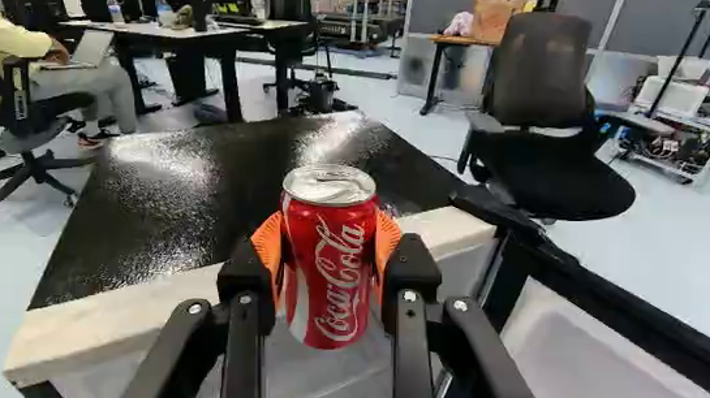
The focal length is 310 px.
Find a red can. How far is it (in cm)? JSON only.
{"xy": [344, 237], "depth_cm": 16.3}
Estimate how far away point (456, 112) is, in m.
3.234
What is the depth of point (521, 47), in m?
1.277
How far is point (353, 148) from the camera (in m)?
0.500
